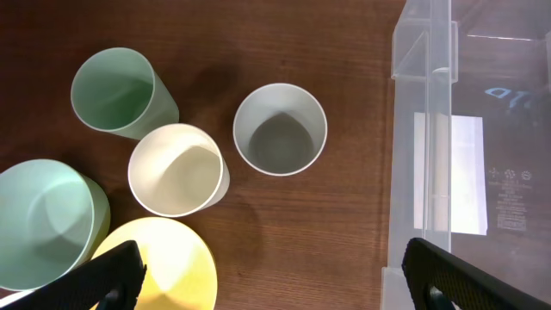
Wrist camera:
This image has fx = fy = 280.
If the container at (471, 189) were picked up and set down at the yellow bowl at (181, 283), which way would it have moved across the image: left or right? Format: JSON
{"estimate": "left"}
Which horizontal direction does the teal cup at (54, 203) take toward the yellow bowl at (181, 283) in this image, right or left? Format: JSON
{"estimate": "right"}
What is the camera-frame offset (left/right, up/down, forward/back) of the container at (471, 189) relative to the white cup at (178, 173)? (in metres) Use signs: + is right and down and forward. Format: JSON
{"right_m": 0.307, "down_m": 0.016, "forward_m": -0.015}
